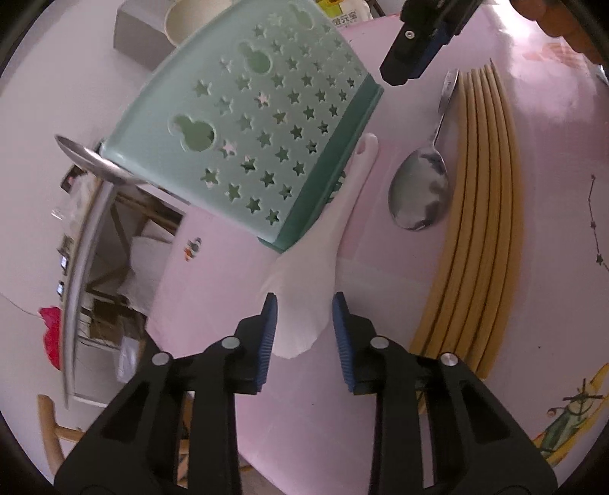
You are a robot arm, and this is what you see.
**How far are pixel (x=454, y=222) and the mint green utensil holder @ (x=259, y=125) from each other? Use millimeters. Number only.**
137

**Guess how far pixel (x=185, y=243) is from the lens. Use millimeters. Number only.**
355

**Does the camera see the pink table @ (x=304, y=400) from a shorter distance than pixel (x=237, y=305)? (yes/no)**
Yes.

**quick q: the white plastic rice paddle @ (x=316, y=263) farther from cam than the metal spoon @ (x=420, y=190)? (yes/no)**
Yes.

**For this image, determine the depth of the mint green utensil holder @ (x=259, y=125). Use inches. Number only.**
5.6

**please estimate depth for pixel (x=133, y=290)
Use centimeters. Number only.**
99.0

